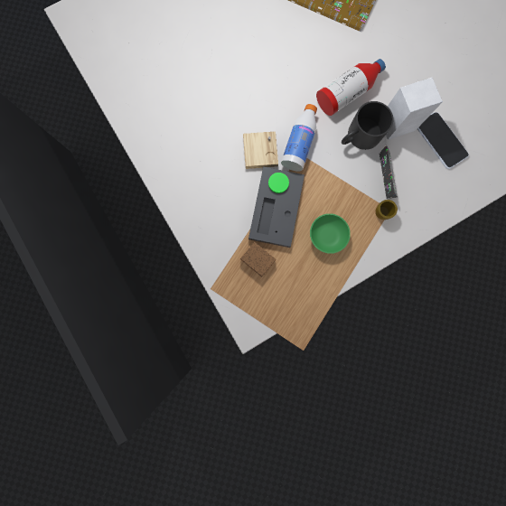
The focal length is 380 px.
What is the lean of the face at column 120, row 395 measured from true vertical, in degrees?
Approx. 0°
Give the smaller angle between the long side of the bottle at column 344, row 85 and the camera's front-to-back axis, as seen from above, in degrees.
Approx. 52°
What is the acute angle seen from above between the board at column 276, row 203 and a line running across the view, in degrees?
Approx. 79°
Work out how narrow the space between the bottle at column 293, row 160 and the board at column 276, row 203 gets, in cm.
Approx. 1 centimetre
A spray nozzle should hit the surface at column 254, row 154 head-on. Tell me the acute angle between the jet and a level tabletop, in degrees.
Approx. 90°
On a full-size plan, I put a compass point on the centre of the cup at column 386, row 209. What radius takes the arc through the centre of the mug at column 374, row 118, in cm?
Approx. 21 centimetres
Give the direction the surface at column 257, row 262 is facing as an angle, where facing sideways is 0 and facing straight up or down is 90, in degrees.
Approx. 90°
